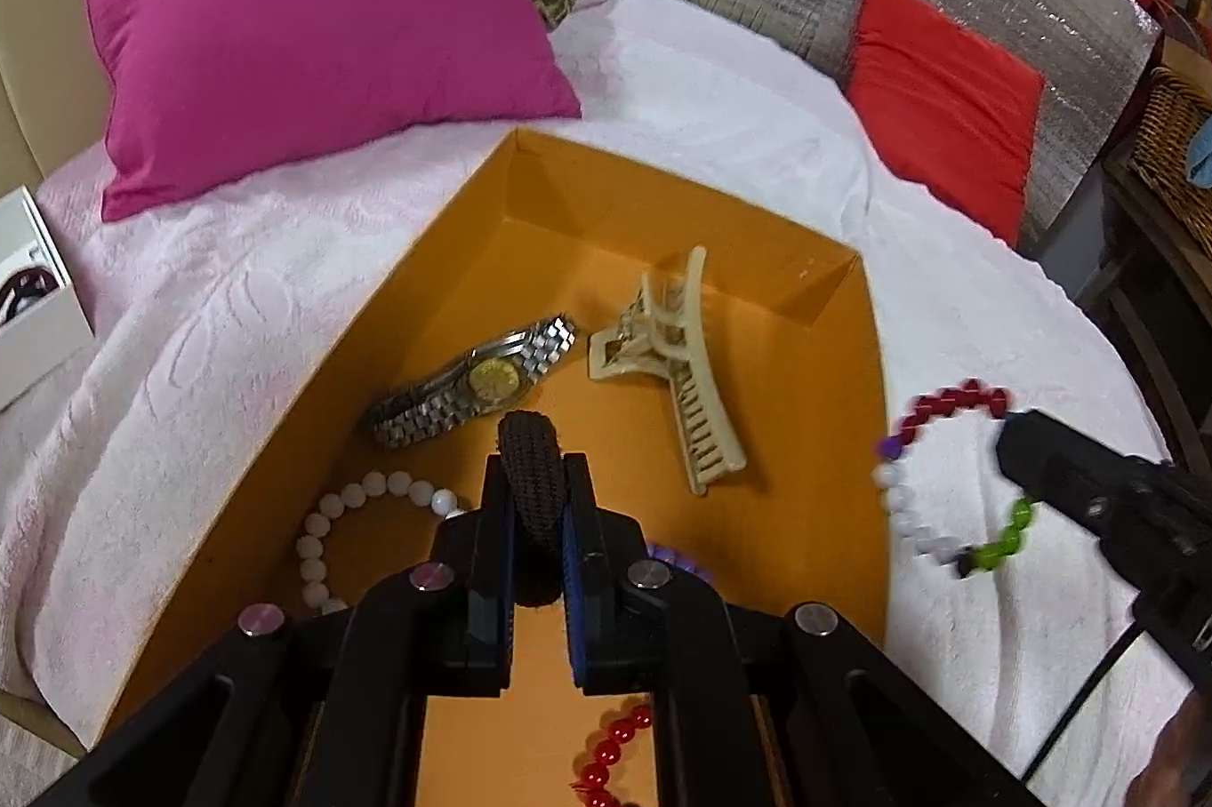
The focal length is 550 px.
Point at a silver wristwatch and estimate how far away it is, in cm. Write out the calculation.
Position in the image: (485, 379)
Edges: (461, 356), (489, 412)
Apparent size = sqrt((489 - 461)^2 + (412 - 356)^2) = 63 px
Real size ≈ 2.7 cm
Depth = focal length * real size / apparent size = 550 * 2.7 / 63 = 23.6 cm
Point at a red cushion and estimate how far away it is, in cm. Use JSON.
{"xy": [945, 103], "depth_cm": 63.6}
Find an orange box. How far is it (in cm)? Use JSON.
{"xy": [555, 223], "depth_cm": 30.9}
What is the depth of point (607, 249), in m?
0.31
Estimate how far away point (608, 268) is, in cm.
29.8
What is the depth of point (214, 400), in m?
0.21
